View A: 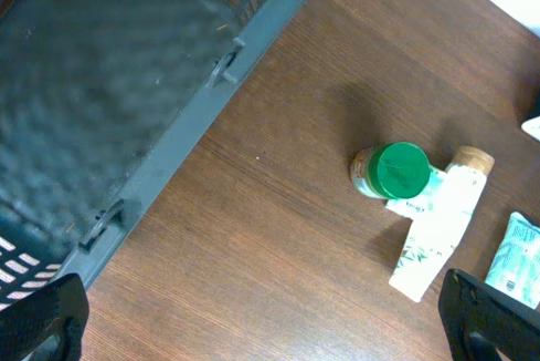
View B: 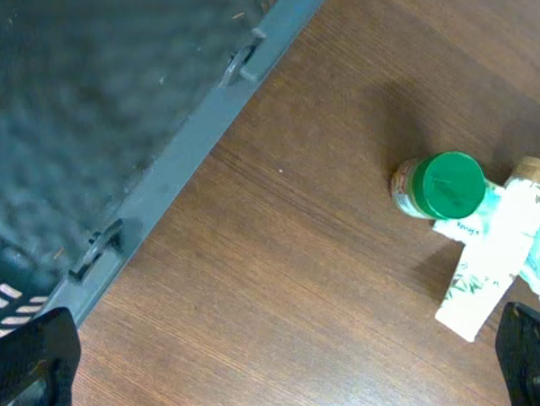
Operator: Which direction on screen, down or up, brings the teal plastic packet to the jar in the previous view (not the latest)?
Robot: Up.
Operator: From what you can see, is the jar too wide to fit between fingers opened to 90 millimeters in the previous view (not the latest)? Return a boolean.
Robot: False
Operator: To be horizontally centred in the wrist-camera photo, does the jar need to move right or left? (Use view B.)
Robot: Left.
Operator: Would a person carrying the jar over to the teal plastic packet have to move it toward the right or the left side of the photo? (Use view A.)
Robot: Right.
